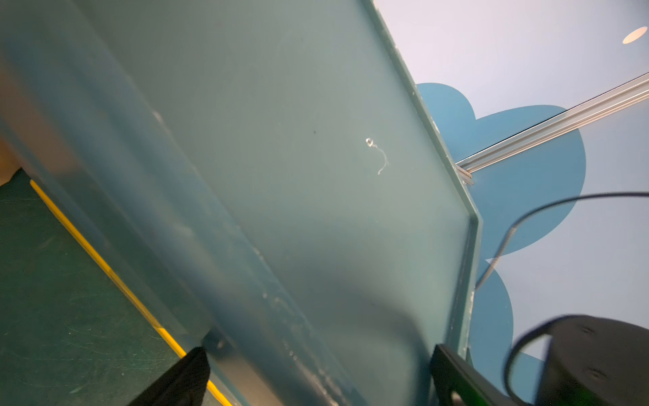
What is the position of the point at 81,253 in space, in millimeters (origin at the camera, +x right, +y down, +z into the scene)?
(-200, 37, 188)

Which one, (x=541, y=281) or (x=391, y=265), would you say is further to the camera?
(x=541, y=281)

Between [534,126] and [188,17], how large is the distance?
71.5 centimetres

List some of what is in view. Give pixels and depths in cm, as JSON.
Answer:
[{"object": "cabinet", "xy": [281, 140], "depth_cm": 7.3}]

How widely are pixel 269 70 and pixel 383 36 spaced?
0.343 feet

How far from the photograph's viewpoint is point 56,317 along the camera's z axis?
0.172 meters

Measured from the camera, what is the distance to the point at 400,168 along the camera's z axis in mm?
125

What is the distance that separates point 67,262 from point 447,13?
0.629m

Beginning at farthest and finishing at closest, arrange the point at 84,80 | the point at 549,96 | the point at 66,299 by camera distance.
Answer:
1. the point at 549,96
2. the point at 66,299
3. the point at 84,80

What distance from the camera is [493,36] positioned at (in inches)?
16.69

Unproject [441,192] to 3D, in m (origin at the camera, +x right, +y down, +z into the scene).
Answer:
(0.083, -0.009, 0.158)

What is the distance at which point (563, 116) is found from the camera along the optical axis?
19.37 inches

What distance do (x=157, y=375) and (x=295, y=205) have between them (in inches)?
9.36

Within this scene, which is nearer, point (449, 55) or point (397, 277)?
point (397, 277)

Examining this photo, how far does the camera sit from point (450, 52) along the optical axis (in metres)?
0.466

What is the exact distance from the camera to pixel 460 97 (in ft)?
1.725

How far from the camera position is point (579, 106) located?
0.470 m

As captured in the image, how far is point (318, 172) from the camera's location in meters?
0.082
